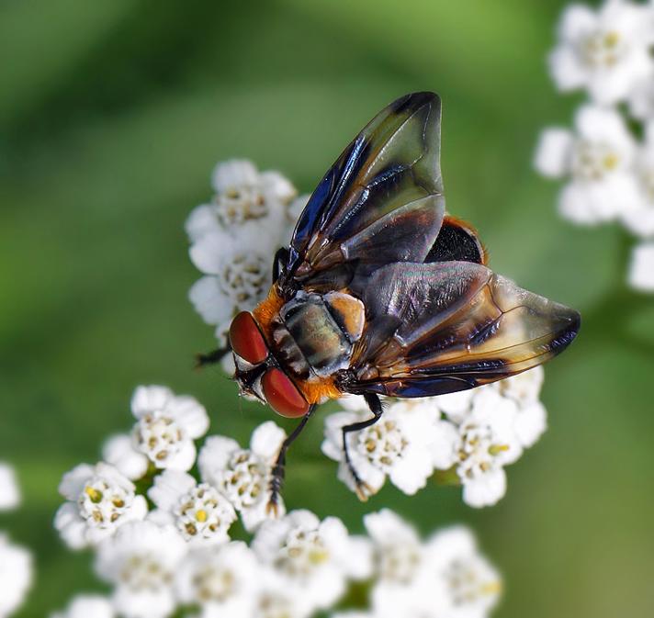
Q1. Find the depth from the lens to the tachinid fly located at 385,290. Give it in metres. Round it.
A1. 0.05 m

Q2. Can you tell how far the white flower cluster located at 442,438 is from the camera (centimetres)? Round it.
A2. 5 cm

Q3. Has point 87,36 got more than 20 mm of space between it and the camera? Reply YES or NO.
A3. YES

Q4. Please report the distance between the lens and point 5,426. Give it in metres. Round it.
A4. 0.05 m

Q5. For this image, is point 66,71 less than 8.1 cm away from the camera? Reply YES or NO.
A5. YES

